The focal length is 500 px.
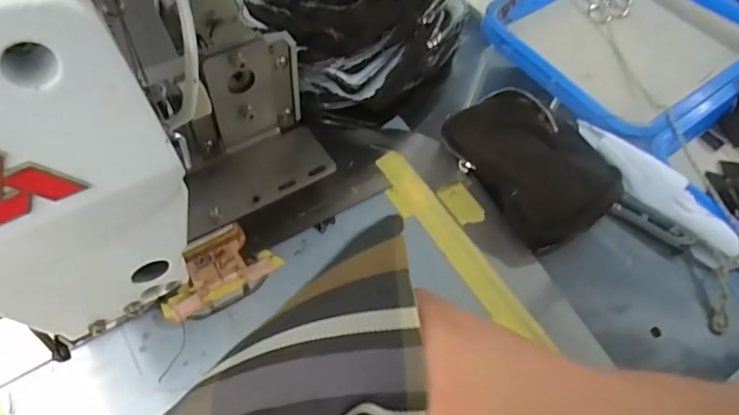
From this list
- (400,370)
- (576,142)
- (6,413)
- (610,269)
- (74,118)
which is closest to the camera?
(400,370)

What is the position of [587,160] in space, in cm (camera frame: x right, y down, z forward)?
(18.5, -4.0, 42.6)

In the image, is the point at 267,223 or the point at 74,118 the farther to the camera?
the point at 267,223

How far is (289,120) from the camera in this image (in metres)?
0.40

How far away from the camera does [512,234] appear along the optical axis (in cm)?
39.9

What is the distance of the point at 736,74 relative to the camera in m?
0.52

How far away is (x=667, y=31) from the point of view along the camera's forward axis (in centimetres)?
57.8

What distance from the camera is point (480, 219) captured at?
404 mm

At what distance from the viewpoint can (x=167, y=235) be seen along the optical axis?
233mm

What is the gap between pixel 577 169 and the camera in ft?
1.35

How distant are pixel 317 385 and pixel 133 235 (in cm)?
12.8

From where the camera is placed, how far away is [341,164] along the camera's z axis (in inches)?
16.71

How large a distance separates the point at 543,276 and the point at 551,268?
0.046 feet

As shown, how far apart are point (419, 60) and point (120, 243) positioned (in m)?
0.30

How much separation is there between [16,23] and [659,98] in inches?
21.68

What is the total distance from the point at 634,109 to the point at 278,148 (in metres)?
0.37

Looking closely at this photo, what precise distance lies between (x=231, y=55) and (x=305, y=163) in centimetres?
9.7

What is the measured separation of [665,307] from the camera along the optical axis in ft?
1.24

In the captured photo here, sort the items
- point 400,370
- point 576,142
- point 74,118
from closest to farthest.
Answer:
1. point 400,370
2. point 74,118
3. point 576,142

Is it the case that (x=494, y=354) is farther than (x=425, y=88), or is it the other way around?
(x=425, y=88)

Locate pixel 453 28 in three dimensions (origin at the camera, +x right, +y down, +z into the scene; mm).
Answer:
(75, -160, 448)

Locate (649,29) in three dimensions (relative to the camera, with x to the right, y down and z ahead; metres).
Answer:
(0.322, -0.204, 0.578)

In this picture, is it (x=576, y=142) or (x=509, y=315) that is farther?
(x=576, y=142)
